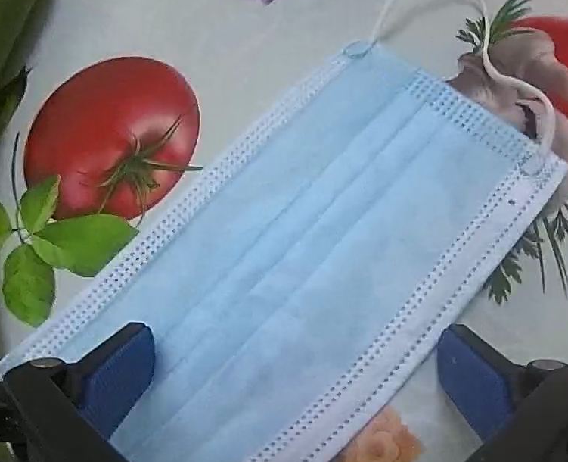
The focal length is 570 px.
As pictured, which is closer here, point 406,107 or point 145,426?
point 145,426

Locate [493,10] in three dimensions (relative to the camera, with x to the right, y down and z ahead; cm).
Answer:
(8.6, -9.0, 20.8)

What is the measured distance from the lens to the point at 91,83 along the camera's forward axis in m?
0.206

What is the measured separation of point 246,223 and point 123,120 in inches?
2.46

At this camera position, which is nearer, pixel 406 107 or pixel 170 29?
pixel 406 107

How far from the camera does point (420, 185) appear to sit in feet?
0.588

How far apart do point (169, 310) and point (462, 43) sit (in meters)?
0.145

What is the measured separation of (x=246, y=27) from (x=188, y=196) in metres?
0.074

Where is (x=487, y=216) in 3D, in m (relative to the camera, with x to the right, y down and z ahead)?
(0.065, -0.004, 0.174)

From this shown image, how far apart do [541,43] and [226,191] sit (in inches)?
5.41

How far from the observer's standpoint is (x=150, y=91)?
0.663 feet

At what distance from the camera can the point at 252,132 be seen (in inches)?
7.54

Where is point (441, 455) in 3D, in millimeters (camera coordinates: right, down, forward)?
(46, 66, 153)

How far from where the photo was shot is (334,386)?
162 mm

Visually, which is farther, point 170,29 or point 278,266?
point 170,29

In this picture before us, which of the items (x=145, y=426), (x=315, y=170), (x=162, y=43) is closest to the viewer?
(x=145, y=426)

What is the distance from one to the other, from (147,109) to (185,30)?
38mm

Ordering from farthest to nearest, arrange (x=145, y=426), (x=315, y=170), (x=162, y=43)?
(x=162, y=43) > (x=315, y=170) > (x=145, y=426)

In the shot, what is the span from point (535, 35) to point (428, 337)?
13.0 centimetres

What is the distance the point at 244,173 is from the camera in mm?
185

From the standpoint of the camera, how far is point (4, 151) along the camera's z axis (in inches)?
7.82

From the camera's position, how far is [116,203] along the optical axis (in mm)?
188

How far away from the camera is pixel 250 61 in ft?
0.666
